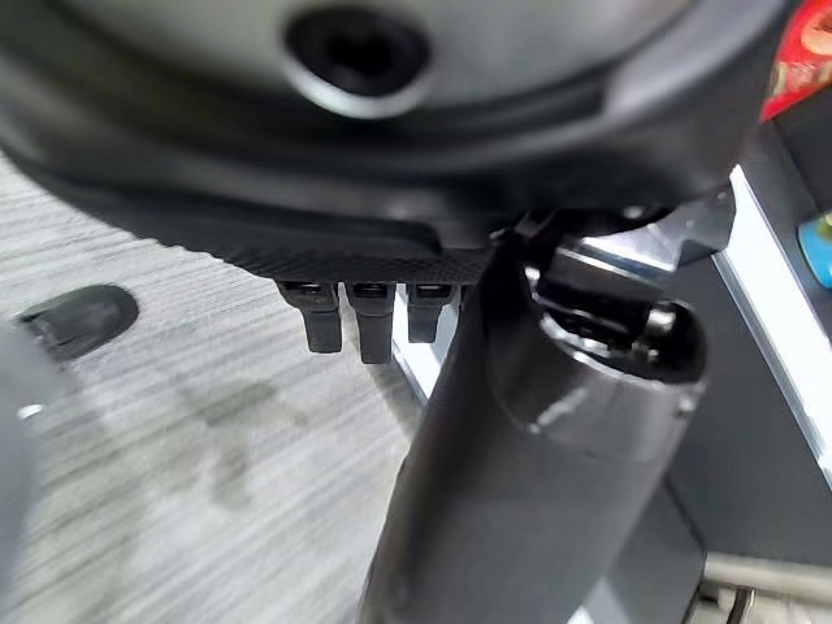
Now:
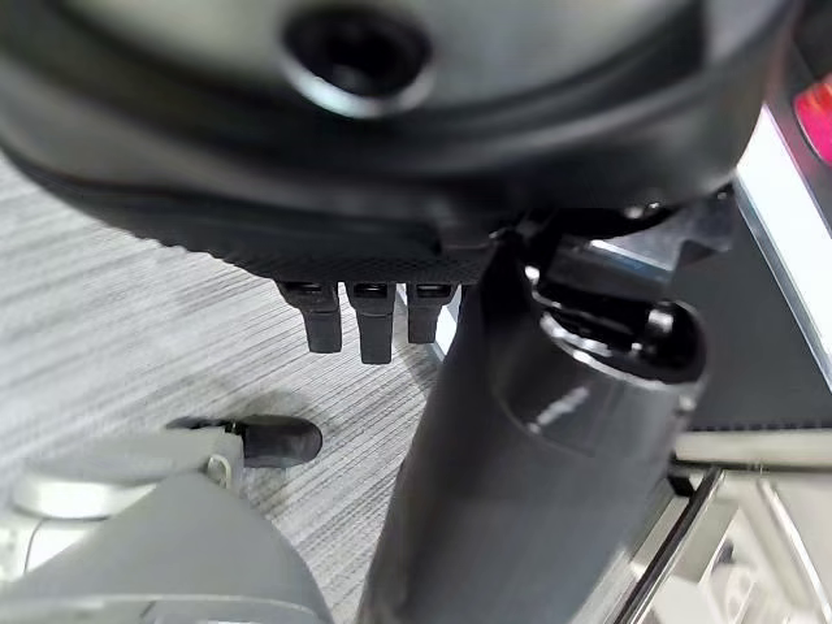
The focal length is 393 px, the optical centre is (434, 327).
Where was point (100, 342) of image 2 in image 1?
[127, 507]
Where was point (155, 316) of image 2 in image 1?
[183, 472]
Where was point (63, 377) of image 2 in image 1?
[88, 550]
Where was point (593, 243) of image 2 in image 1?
moved
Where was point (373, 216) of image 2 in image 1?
on the gripper
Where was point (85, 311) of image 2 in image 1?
[111, 475]
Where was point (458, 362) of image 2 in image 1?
on the gripper
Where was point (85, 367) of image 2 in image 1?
[110, 536]
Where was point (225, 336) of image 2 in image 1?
[254, 484]
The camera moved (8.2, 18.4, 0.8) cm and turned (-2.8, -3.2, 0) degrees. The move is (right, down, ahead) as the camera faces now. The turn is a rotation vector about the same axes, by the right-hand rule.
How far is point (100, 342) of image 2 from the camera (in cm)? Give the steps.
Same point in image 1: (127, 507)
Lens distortion: small
Corrected for the turn = (127, 507) rotated by (2.8, 3.2, 0) degrees = (167, 478)
Parallax in y = 478 − 342 = 136 px
Pixels from centre = 478 − 327 = 151 px
Depth = (focal length × move down − pixels from centre × move ahead) ÷ parallax = (393 × 18.4 − 151 × 0.8) ÷ 136 = (7231.2 − 120.8) ÷ 136 = 7110.4 ÷ 136 = 52.3 cm
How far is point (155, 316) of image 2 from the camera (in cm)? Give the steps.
Same point in image 1: (183, 472)
Lens distortion: small
Corrected for the turn = (183, 472) rotated by (2.8, 3.2, 0) degrees = (217, 446)
Parallax in y = 446 − 316 = 130 px
Pixels from centre = 446 − 327 = 119 px
Depth = (focal length × move down − pixels from centre × move ahead) ÷ parallax = (393 × 18.4 − 119 × 0.8) ÷ 130 = (7231.2 − 95.2) ÷ 130 = 7136 ÷ 130 = 54.9 cm
